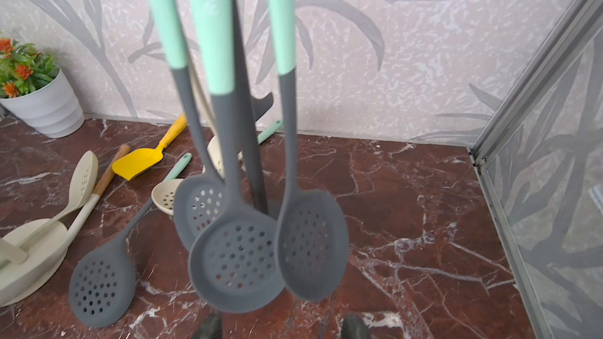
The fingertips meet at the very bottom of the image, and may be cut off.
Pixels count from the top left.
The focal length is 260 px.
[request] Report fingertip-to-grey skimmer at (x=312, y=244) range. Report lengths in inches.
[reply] Approximately 6.5 inches.
